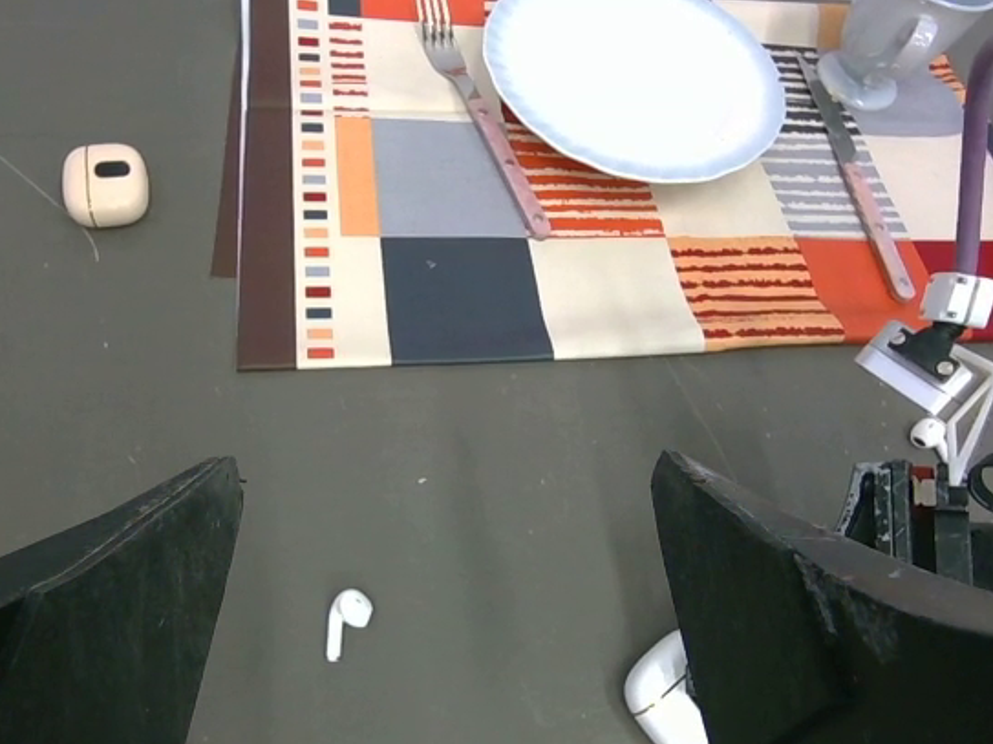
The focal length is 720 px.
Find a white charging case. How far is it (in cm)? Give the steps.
Position in the image: (106, 178)
Opposite edges: (62, 188), (146, 182)
Size in the image = √((146 − 62)² + (188 − 182)²) = 84 px
Actual size ≈ 4.5 cm
Depth = focal length × actual size ÷ size in the image = 720 × 4.5 ÷ 84 = 38.6 cm
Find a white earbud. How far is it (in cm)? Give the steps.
Position in the image: (350, 609)
Opposite edges: (328, 640), (364, 594)
Size in the image = √((364 − 328)² + (640 − 594)²) = 58 px
Actual size ≈ 2.6 cm
Depth = focal length × actual size ÷ size in the image = 720 × 2.6 ÷ 58 = 32.3 cm
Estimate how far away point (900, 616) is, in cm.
7.0
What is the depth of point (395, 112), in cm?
48.0
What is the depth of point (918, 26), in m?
0.464
